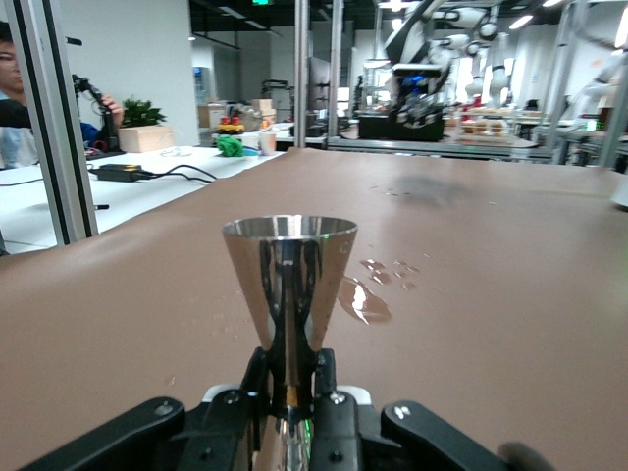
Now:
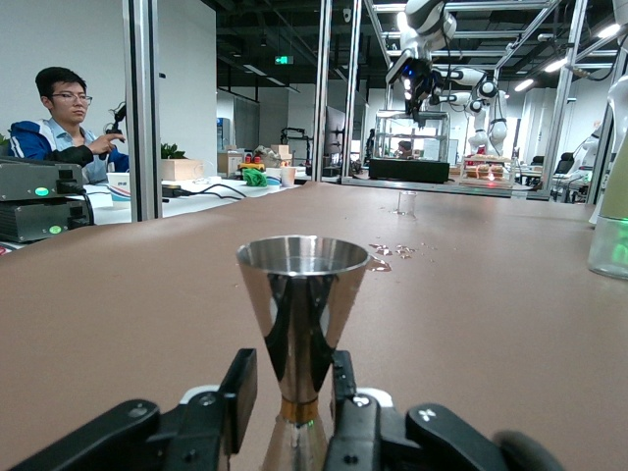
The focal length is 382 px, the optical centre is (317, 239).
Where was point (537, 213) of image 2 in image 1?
[543, 182]
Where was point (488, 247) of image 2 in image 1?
[504, 255]
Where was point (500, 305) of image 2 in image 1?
[543, 389]
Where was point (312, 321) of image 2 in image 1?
moved
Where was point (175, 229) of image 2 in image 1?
[119, 248]
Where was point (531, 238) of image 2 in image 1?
[551, 233]
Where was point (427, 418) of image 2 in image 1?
on the gripper
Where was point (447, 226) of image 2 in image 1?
[451, 215]
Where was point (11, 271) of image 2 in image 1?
out of view
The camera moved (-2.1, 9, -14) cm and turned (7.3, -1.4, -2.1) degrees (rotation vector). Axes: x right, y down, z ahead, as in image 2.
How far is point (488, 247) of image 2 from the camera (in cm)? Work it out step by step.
Same point in image 1: (504, 255)
Lens distortion: small
Corrected for the turn = (504, 255) rotated by (-7.3, 1.4, 2.1) degrees = (517, 312)
Disparity in y = 312 − 247 = 65 px
Pixels from centre = 312 − 239 = 73 px
Depth = (focal length × move down − pixels from centre × move ahead) ÷ disparity = (382 × 9 − 73 × (-14)) ÷ 65 = (3438 − (-1022)) ÷ 65 = 4460 ÷ 65 = 68.6 cm
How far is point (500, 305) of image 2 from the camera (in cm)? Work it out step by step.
Same point in image 1: (543, 389)
Lens distortion: small
Corrected for the turn = (543, 389) rotated by (-7.3, 1.4, 2.1) degrees = (564, 461)
Disparity in y = 461 − 305 = 156 px
Pixels from centre = 461 − 239 = 222 px
Depth = (focal length × move down − pixels from centre × move ahead) ÷ disparity = (382 × 9 − 222 × (-14)) ÷ 156 = (3438 − (-3108)) ÷ 156 = 6546 ÷ 156 = 42.0 cm
